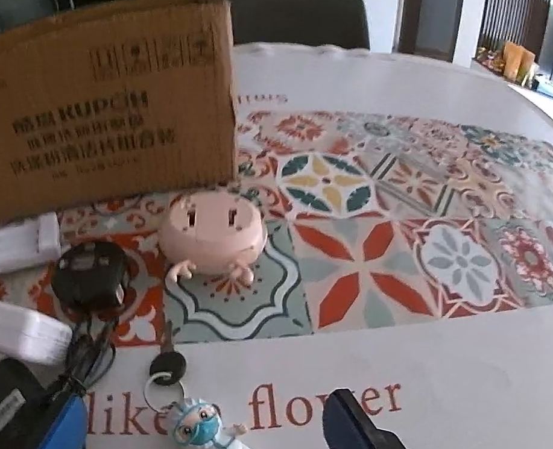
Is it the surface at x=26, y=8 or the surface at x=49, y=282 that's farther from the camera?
The surface at x=26, y=8.
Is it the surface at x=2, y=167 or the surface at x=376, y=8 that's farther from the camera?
The surface at x=376, y=8.
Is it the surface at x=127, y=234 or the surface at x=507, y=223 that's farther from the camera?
The surface at x=507, y=223.
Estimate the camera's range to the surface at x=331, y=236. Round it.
Around 28 centimetres.
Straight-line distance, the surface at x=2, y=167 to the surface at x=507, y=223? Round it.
Around 45 centimetres.
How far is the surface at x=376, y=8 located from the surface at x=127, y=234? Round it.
Around 154 centimetres.
